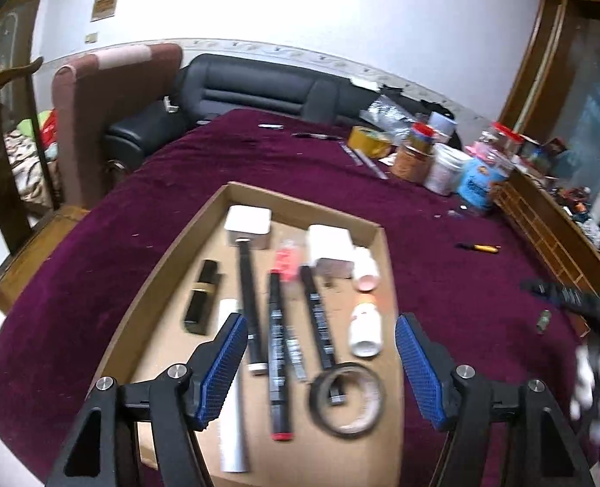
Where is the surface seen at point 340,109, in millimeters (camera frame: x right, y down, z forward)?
(220, -762, 1370)

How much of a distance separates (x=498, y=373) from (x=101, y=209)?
0.53 meters

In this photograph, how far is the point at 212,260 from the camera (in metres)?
0.24

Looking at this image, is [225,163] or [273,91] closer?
[225,163]

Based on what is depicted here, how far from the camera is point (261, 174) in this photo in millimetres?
426

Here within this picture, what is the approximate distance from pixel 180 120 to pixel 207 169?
3.892ft

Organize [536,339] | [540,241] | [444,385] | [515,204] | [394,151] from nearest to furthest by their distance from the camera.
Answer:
1. [444,385]
2. [536,339]
3. [394,151]
4. [540,241]
5. [515,204]

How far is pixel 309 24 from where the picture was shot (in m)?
1.24

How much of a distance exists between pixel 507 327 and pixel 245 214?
38.9cm

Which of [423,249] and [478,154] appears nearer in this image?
[423,249]

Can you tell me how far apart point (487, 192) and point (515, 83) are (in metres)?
1.45

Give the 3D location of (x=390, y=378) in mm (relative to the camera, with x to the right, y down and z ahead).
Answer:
(70, 106, 182)

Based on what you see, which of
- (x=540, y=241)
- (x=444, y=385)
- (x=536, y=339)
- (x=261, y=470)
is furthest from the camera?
(x=540, y=241)

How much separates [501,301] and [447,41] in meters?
1.79

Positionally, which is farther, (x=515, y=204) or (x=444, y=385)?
(x=515, y=204)

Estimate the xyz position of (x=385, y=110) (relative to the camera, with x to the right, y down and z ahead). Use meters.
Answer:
(0.466, -0.753, 1.320)

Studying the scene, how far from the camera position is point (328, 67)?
1423 millimetres

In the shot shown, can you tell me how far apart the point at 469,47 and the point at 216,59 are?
1660mm

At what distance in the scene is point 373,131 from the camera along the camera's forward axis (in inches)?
26.30

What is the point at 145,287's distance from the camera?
183 mm

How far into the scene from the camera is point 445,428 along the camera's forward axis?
0.184ft

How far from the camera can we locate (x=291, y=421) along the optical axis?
16.3 cm

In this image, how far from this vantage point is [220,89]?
1.33m
